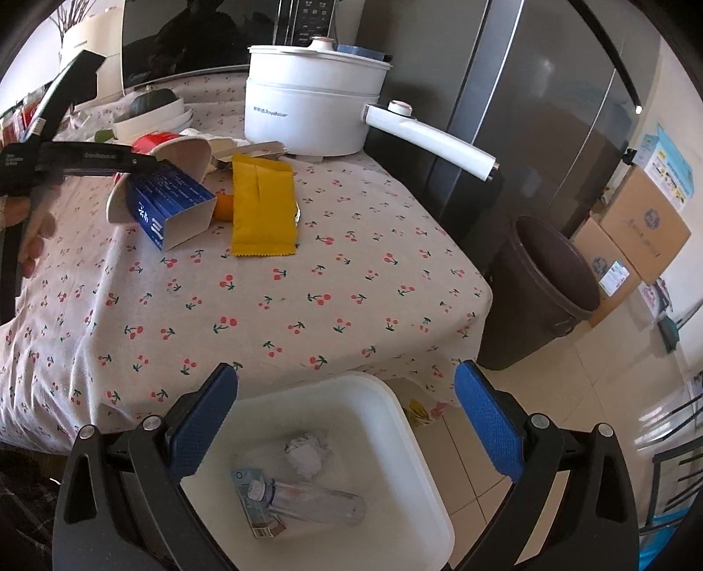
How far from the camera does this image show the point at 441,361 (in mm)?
293

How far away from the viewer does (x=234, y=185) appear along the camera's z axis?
24.2 cm

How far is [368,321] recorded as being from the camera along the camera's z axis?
20.7 cm

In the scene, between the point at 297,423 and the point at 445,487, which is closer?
the point at 297,423

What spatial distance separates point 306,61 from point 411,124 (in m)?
0.166

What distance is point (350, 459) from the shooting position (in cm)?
34.5

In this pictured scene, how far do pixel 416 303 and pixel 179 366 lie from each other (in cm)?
19.2

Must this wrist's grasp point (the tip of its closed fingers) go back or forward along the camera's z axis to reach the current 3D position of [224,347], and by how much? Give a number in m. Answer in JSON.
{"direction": "forward", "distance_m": 0.039}

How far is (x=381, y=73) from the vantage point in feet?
0.988

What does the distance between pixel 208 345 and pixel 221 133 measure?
43.5 cm

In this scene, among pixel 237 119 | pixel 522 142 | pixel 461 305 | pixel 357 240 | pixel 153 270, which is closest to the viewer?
pixel 153 270

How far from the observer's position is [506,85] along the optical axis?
10.52 inches

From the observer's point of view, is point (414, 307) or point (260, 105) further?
point (260, 105)

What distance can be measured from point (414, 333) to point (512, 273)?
1.016 ft

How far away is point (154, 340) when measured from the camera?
6.17 inches

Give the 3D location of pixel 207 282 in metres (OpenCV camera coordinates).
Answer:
(-0.113, -0.006, 0.200)

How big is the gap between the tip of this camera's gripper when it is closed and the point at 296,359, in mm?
59

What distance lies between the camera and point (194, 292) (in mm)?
191

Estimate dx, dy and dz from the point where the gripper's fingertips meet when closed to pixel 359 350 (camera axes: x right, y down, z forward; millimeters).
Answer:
(8, 7, 62)

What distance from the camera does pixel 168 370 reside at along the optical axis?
147 millimetres

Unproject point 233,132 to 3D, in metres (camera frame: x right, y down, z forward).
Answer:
(-0.211, -0.298, 0.416)

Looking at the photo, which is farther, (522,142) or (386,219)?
(522,142)

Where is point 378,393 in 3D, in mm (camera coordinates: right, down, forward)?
(29, 92, 230)

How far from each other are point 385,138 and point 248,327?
558 mm

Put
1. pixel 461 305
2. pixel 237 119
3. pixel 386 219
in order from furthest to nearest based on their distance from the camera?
pixel 237 119 → pixel 386 219 → pixel 461 305

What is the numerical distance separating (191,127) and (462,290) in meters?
0.571

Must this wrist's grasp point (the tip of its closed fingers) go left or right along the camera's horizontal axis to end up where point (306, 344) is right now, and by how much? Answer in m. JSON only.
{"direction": "left", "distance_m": 0.029}
